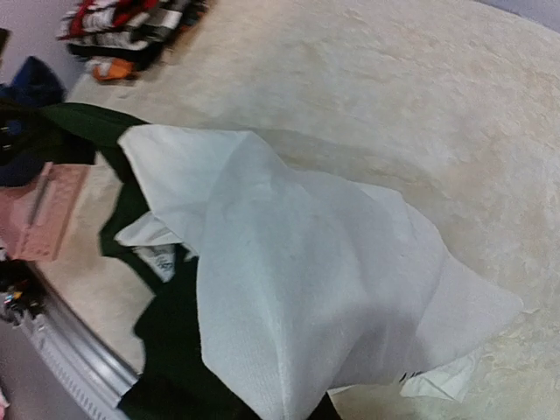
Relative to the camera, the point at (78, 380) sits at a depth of 0.34 m.
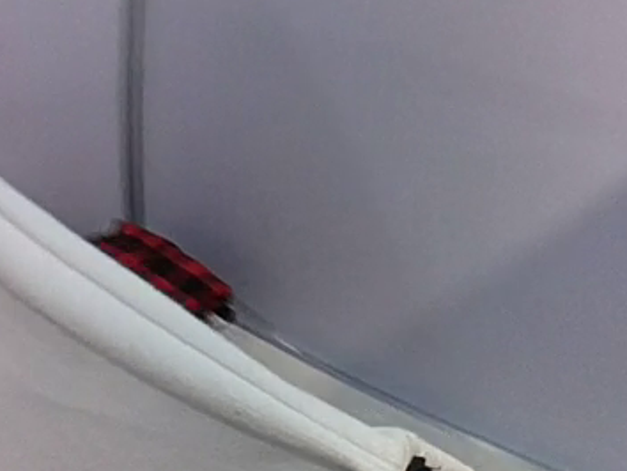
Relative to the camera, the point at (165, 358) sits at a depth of 0.16 m.
